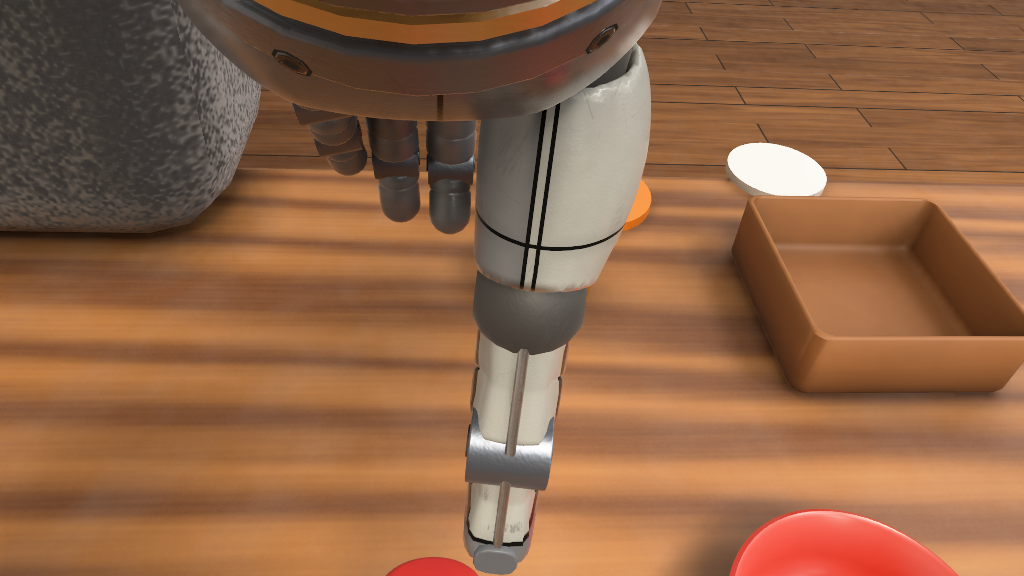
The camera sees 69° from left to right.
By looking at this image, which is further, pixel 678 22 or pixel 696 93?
pixel 678 22

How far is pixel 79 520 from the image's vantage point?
1.179ft

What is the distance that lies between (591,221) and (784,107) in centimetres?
247.0

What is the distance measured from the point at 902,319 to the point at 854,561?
0.216m

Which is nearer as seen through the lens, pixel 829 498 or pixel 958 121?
pixel 829 498

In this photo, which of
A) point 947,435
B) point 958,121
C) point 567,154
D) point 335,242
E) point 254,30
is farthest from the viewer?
point 958,121

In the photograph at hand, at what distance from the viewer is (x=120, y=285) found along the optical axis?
481 mm

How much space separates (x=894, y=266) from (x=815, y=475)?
209mm

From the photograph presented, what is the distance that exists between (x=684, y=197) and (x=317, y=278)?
295mm

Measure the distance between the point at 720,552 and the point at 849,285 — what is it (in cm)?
24.1

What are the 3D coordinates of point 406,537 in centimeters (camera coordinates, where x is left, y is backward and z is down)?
(5.2, -36.4, 12.2)

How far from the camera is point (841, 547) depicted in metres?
0.338

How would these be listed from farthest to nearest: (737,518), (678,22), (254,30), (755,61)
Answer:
(678,22), (755,61), (737,518), (254,30)

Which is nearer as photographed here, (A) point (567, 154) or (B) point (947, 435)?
(A) point (567, 154)

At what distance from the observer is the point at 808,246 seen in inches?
21.51

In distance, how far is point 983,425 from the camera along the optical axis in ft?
1.445

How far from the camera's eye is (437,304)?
0.487 m

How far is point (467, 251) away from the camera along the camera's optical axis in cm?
52.9

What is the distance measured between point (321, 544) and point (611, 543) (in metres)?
0.142

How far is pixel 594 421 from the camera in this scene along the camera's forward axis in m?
0.424

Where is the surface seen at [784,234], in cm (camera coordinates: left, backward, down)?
(-19.8, -53.9, -3.9)

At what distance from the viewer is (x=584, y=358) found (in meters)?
0.460

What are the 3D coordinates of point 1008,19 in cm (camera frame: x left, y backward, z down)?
(-206.0, -307.7, -111.4)
